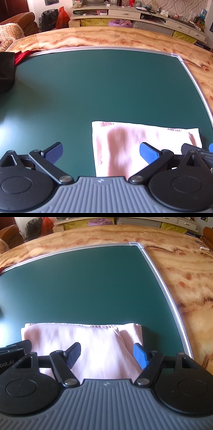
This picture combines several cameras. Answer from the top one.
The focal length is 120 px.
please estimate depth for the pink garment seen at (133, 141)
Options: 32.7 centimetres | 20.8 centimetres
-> 20.8 centimetres
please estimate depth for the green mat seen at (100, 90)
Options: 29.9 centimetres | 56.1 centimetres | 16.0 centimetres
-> 29.9 centimetres
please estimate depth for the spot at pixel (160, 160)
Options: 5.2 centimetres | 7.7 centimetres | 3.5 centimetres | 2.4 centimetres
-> 7.7 centimetres
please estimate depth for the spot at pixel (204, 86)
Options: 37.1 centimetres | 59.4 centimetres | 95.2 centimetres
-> 37.1 centimetres
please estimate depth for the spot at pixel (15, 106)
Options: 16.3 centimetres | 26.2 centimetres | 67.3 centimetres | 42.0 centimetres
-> 26.2 centimetres
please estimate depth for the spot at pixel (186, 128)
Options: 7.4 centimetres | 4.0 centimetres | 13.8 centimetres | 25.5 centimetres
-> 25.5 centimetres
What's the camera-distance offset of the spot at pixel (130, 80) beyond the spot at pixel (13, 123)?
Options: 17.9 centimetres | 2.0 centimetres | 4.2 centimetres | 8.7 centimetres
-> 8.7 centimetres
